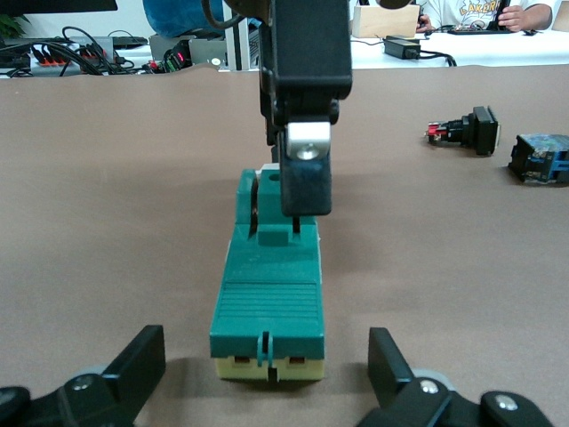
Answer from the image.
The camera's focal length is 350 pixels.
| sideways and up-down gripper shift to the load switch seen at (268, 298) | 0.3 centimeters to the right, 3.1 centimeters up. |
